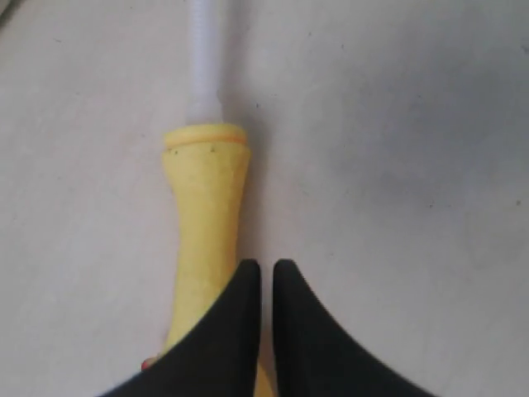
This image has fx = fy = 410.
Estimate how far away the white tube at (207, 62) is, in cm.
22.8
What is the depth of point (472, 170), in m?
0.193
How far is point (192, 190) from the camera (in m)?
0.172
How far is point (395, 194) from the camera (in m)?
0.195
